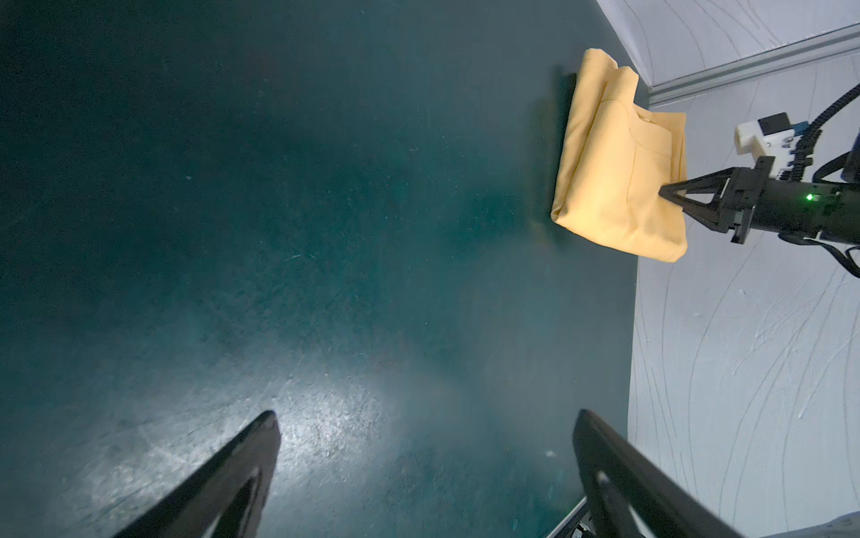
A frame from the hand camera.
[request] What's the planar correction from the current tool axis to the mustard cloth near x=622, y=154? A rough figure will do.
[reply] Right: 25 centimeters / up: 3 centimeters.
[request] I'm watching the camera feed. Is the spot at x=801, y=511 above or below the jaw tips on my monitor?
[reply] Below.
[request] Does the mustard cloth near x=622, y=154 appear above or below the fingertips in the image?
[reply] Above.
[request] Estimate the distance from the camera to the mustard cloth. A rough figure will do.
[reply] Approx. 37 centimeters.
